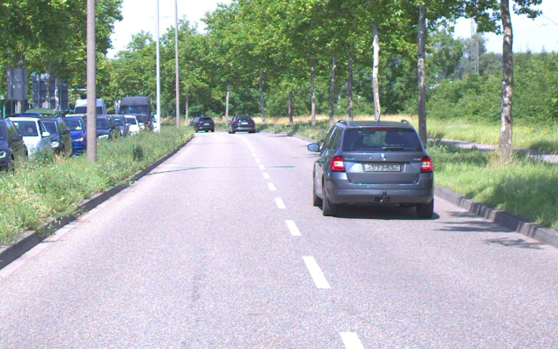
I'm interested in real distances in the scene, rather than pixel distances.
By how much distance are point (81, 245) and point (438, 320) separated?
21.5ft

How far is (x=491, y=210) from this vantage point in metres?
25.1

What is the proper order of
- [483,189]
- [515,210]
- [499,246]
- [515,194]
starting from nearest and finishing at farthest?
[499,246] → [515,210] → [515,194] → [483,189]

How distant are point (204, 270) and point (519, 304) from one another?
3344 millimetres

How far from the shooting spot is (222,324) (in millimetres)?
11174

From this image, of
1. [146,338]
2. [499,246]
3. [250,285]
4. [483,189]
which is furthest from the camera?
[483,189]

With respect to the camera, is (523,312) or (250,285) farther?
(250,285)

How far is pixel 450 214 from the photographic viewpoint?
2382 cm

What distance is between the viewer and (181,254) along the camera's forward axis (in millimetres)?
16468

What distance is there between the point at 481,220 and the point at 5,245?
379 inches

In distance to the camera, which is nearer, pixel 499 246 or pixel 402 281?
pixel 402 281

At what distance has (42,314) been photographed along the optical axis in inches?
453

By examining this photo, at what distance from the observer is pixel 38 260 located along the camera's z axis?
50.9ft

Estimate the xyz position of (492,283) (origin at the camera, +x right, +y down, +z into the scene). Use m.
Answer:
(1.89, 0.96, 14.37)

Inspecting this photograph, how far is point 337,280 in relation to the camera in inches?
563

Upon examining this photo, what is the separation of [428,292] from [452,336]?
9.01ft

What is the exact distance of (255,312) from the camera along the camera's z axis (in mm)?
11864

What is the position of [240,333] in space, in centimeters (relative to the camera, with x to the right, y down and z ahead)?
(-26, 107, 1089)

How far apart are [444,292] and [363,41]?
66162 mm

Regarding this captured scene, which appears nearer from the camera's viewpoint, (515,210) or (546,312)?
(546,312)

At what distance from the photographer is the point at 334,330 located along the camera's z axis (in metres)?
11.1

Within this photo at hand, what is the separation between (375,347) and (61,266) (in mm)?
5464

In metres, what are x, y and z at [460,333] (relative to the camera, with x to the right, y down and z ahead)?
(1.23, 1.07, 11.01)
